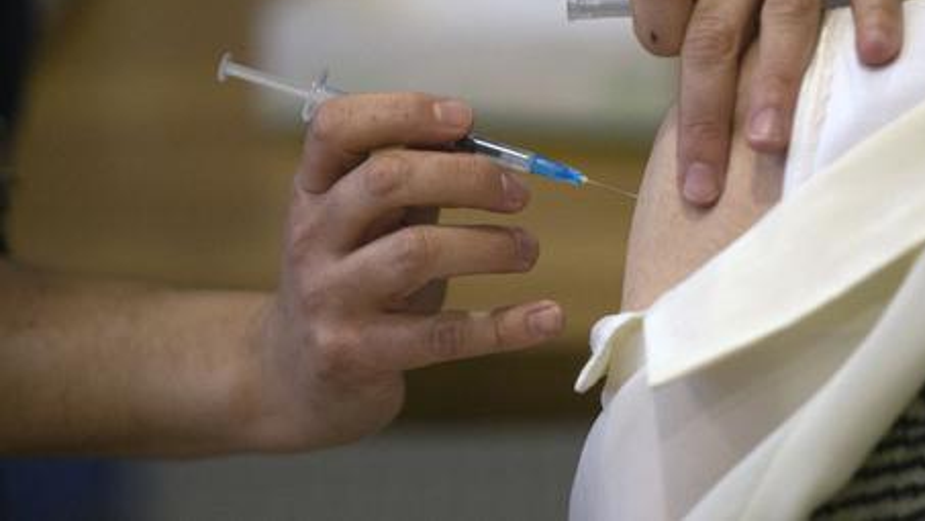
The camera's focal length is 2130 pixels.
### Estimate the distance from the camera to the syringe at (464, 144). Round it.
64 centimetres

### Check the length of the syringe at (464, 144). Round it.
13 centimetres

